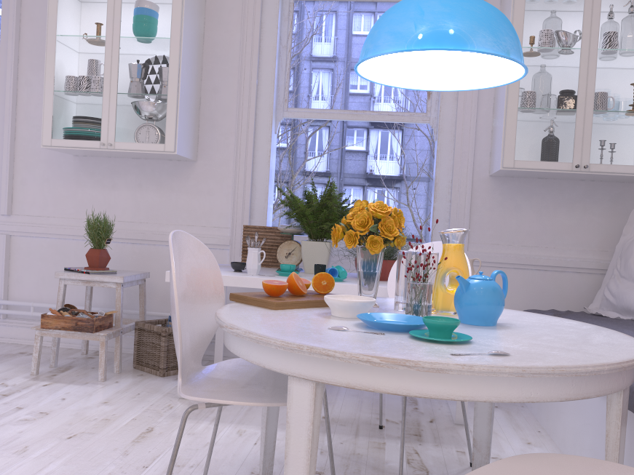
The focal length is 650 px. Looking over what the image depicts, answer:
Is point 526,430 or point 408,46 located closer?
point 408,46

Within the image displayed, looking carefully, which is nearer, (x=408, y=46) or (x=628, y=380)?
(x=628, y=380)

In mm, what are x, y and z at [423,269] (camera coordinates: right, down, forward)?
(301, 91, 1830)

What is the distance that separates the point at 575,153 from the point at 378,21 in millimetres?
1789

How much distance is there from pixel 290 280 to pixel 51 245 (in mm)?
2722

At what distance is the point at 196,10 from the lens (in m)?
3.89

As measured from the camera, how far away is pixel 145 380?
134 inches

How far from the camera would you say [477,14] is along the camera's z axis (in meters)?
1.94

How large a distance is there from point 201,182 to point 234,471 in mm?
2198

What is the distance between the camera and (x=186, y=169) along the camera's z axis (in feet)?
13.3

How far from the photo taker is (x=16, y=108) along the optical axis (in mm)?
4193

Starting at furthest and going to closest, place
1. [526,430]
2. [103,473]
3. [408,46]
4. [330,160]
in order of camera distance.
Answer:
[330,160], [526,430], [103,473], [408,46]

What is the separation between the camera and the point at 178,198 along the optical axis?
13.4ft

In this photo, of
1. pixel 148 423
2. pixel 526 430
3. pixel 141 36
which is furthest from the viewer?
pixel 141 36

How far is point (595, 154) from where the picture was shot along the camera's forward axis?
3.41m

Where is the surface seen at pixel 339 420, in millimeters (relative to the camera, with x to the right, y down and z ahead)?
(102, 832, 2917)

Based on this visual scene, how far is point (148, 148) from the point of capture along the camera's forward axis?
3686 millimetres

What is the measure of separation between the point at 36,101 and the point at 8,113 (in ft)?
0.64

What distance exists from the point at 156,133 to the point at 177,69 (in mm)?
382

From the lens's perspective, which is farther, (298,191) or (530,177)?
(298,191)

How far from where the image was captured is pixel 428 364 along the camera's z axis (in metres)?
1.25

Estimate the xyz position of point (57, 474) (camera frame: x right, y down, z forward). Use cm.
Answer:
(-86, 79, 213)

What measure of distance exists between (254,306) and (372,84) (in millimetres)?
2530
